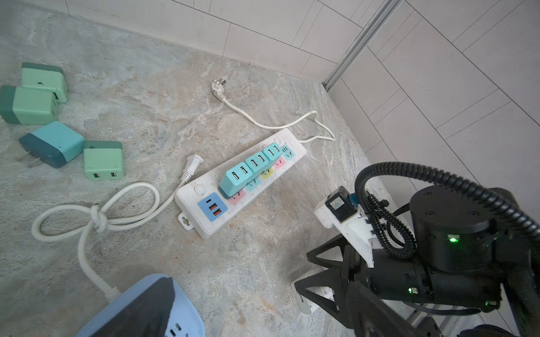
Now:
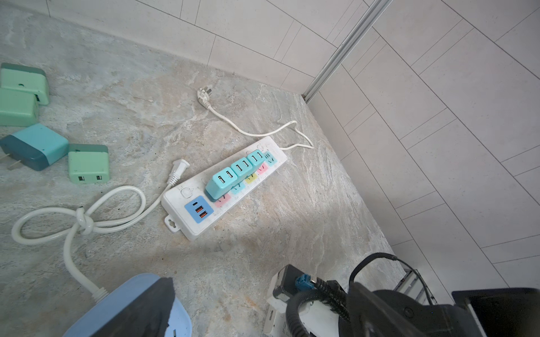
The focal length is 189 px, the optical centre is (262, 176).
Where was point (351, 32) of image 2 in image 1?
[379, 9]
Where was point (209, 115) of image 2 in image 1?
[224, 108]
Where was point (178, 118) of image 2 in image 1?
[192, 112]
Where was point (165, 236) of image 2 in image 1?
[179, 234]
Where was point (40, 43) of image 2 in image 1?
[60, 41]
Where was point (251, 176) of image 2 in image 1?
[267, 171]
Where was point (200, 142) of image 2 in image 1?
[214, 136]
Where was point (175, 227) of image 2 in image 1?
[189, 225]
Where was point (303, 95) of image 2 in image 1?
[323, 83]
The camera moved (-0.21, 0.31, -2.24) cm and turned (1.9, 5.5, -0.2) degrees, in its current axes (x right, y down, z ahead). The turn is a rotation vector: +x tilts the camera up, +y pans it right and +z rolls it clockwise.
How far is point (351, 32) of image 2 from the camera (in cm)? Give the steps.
In image 1: (379, 9)
Lens distortion: small, but non-square pixels can throw off triangulation
Depth by eye ≈ 66.7 cm
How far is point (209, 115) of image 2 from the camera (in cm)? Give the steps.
In image 1: (224, 108)
Lens distortion: small
Corrected for the turn = (224, 108) rotated by (-1.9, -5.5, 0.2) degrees = (205, 113)
Shift in x = 205 − 209 = -4 px, too small to triangulate
Depth by eye ≈ 45.1 cm
